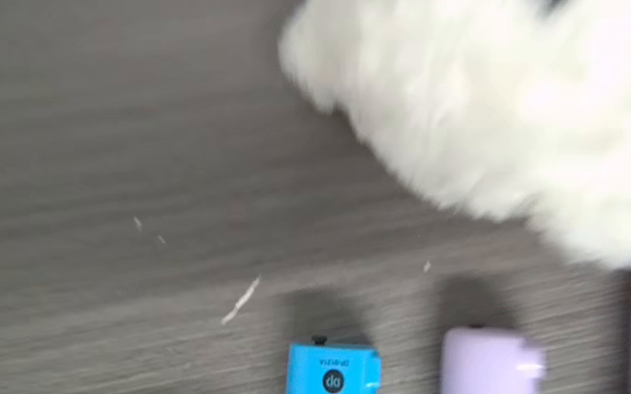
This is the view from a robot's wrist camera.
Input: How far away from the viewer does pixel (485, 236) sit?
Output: 20.3 cm
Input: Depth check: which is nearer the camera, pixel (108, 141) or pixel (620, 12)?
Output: pixel (620, 12)
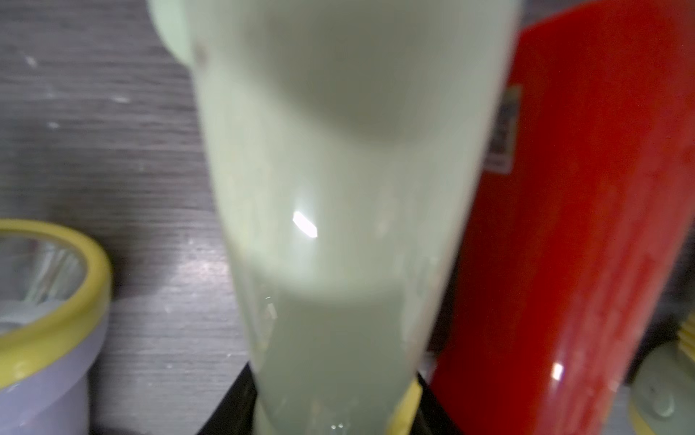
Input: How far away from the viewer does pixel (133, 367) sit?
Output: 10.3 cm
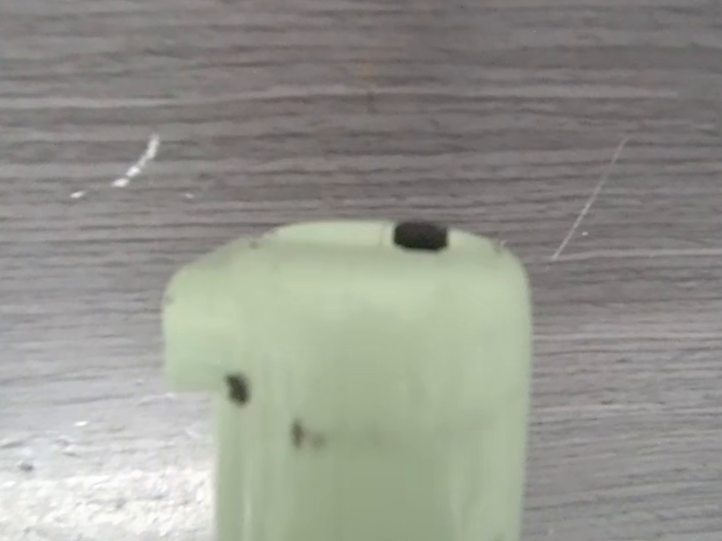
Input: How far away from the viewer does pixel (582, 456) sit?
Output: 14.3 cm
